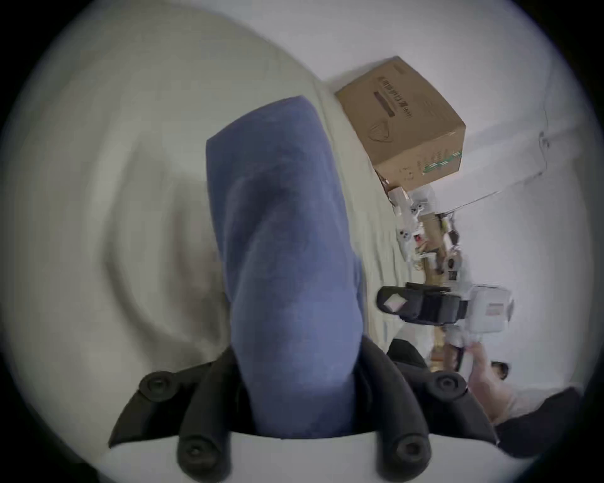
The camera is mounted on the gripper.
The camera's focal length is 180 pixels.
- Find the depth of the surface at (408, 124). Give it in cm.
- 59.0 cm
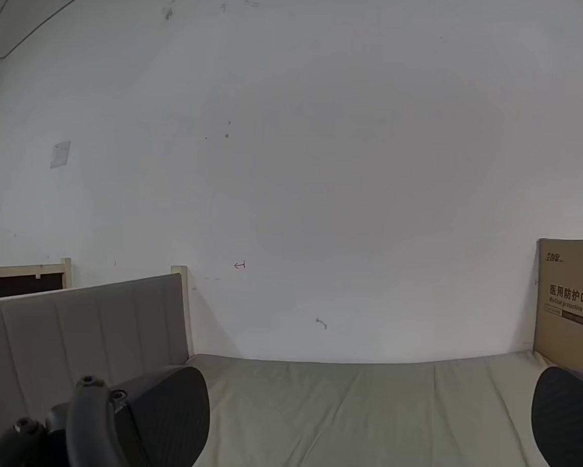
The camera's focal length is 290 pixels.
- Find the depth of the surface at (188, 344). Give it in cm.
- 118.3 cm
